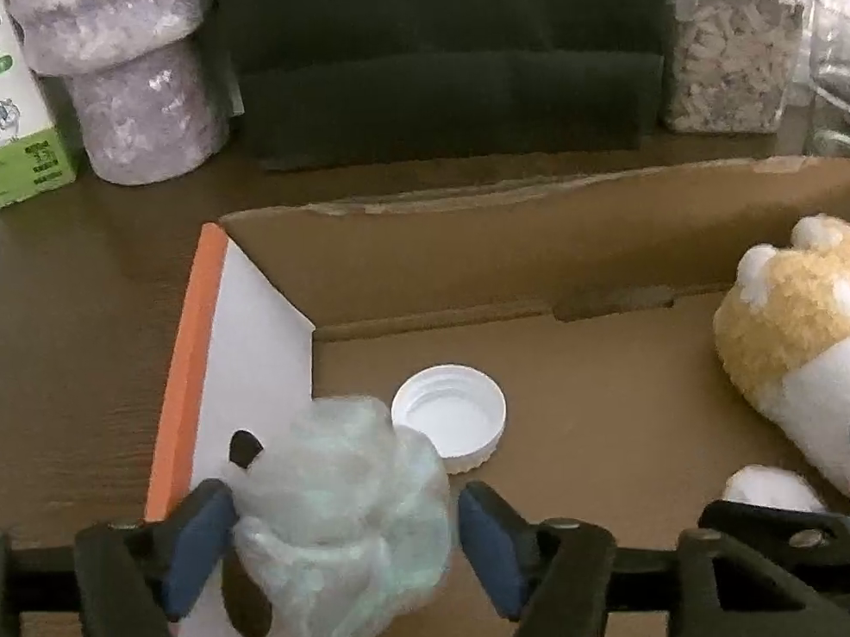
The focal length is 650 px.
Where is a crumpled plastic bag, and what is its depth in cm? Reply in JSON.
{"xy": [345, 535], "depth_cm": 13.6}
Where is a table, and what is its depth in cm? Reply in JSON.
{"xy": [22, 346], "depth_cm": 32.3}
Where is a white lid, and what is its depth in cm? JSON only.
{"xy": [450, 419], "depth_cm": 22.7}
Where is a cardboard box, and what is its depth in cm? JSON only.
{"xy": [522, 209], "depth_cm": 23.9}
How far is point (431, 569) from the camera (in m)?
0.141
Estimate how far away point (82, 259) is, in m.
0.371
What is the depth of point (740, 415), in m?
0.220
